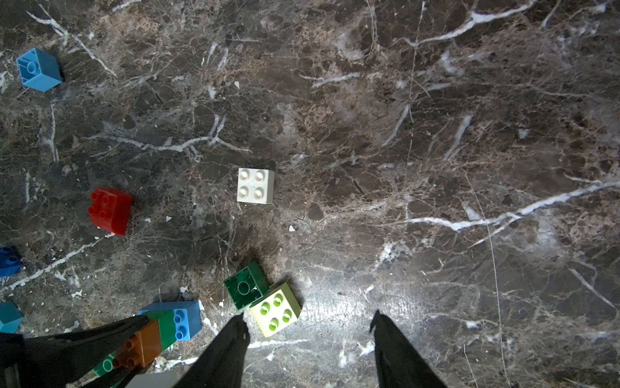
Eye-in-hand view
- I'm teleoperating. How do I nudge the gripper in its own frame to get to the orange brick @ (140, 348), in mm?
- Using the gripper's own axes, the move from the fingertips to the orange brick @ (140, 348) is 152mm to the left, 112mm down and 56mm forward.
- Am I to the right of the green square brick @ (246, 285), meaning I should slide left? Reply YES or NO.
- YES
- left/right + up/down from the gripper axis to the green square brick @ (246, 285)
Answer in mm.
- Move 64mm to the left and 86mm down.
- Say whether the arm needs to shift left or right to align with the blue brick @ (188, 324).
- The blue brick @ (188, 324)? left.
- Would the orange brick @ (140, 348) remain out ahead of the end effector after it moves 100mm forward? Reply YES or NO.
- NO
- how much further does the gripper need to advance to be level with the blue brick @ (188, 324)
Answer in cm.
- Something like 8.8cm.
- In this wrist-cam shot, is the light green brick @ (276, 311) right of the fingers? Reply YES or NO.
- NO
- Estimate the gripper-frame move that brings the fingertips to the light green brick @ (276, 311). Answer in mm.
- Shift 31mm to the left, 99mm down and 82mm forward.
